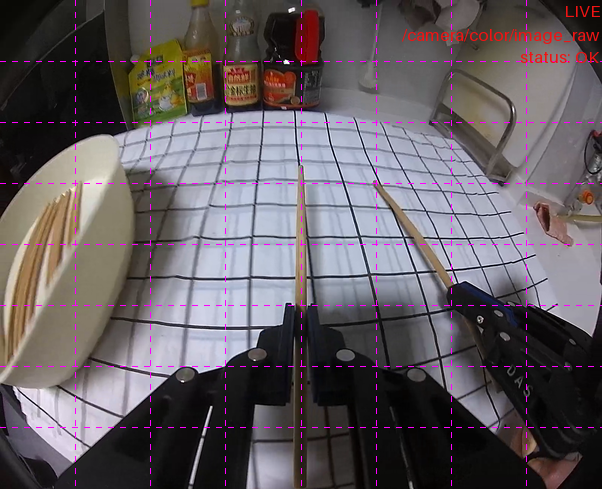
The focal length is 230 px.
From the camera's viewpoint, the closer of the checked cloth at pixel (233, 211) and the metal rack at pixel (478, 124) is the checked cloth.
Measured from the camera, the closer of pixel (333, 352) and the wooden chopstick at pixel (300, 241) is pixel (333, 352).
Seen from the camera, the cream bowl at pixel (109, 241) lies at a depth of 120 millimetres.
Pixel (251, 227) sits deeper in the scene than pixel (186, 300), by 43 millimetres.
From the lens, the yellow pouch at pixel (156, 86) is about 294 millimetres away.
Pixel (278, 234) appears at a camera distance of 197 millimetres.
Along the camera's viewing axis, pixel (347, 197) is 232 millimetres out.
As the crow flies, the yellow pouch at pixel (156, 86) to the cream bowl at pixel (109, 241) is 390 millimetres.
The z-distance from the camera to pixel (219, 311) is 155 millimetres.
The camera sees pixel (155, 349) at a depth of 131 millimetres.
